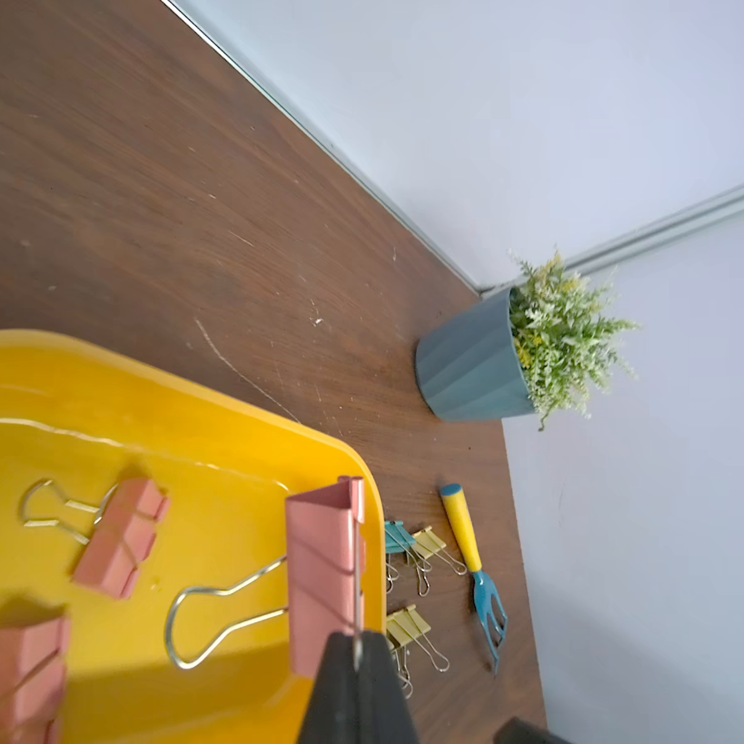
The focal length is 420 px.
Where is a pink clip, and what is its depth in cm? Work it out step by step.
Position in the image: (118, 549)
Endpoints: (97, 524), (151, 549)
Size in the image = √((151 - 97)² + (549 - 524)²) = 60 px
Physical size ≈ 2.9 cm
Depth = focal length · physical size / size in the image = 420 · 2.9 / 60 = 20.3 cm
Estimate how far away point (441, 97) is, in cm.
42.6
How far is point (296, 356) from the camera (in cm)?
35.4
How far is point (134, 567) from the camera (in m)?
0.212
